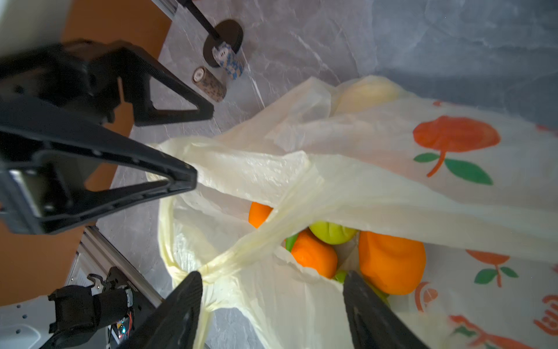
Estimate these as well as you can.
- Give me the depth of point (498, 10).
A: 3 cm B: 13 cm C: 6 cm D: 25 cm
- D: 25 cm
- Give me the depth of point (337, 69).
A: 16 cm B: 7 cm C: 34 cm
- C: 34 cm
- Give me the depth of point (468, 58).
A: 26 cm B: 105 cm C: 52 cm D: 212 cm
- A: 26 cm
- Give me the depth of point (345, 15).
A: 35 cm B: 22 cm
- A: 35 cm
